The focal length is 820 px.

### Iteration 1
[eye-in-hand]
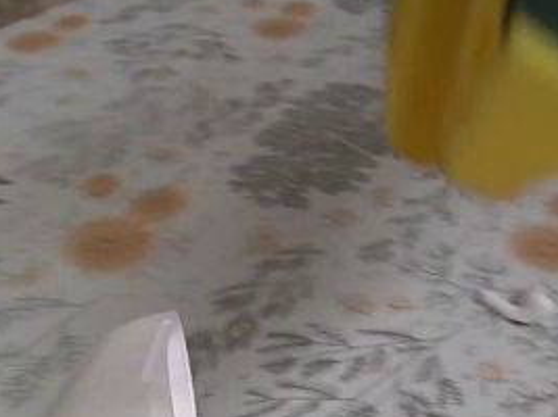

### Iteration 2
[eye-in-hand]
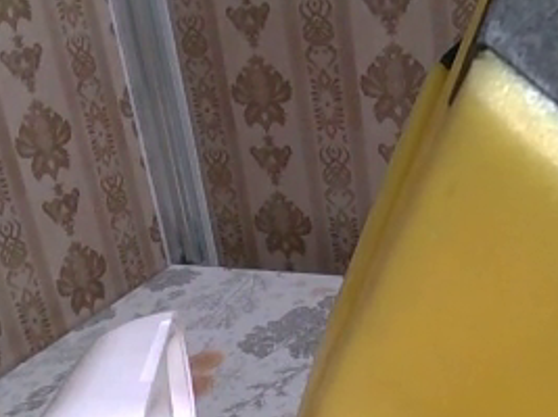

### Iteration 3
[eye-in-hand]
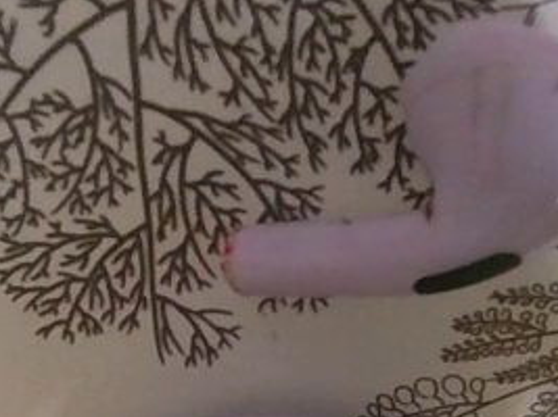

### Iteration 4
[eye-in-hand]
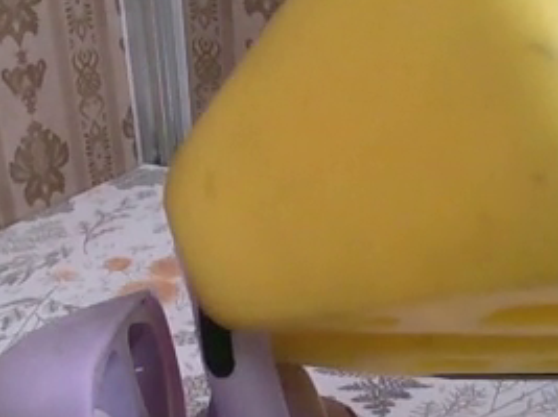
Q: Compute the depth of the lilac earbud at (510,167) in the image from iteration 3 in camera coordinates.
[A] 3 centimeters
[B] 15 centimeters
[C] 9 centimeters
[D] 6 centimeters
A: [D] 6 centimeters
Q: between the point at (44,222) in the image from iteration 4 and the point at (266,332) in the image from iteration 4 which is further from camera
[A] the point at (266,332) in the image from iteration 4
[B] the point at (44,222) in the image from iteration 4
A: [B] the point at (44,222) in the image from iteration 4
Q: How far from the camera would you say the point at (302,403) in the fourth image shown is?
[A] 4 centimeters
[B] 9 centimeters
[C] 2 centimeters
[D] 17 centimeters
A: [B] 9 centimeters
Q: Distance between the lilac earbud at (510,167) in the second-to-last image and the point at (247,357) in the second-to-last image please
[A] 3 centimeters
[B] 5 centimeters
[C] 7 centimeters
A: [A] 3 centimeters
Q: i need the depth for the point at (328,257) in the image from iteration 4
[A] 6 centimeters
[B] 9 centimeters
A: [A] 6 centimeters
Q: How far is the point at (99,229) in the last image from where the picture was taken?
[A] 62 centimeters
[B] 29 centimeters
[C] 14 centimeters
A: [A] 62 centimeters
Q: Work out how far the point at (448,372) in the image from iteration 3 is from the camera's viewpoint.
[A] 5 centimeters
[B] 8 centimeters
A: [B] 8 centimeters
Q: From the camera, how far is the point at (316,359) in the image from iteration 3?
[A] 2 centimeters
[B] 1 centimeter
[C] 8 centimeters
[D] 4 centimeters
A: [C] 8 centimeters
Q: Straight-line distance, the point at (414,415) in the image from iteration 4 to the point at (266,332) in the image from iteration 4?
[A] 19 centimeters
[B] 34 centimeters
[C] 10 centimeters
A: [B] 34 centimeters
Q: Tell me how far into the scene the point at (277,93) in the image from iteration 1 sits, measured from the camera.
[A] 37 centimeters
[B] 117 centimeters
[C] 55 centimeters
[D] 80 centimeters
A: [C] 55 centimeters
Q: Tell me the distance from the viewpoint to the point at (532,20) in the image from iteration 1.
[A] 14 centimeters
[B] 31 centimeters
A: [A] 14 centimeters
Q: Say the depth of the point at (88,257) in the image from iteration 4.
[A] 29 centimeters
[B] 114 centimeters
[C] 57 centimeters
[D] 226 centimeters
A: [C] 57 centimeters
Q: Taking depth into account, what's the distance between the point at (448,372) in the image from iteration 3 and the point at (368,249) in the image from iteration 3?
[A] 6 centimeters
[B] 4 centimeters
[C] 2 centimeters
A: [C] 2 centimeters
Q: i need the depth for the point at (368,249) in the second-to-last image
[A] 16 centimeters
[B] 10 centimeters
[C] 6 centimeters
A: [C] 6 centimeters
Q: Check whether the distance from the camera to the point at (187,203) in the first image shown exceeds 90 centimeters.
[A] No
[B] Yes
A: [A] No
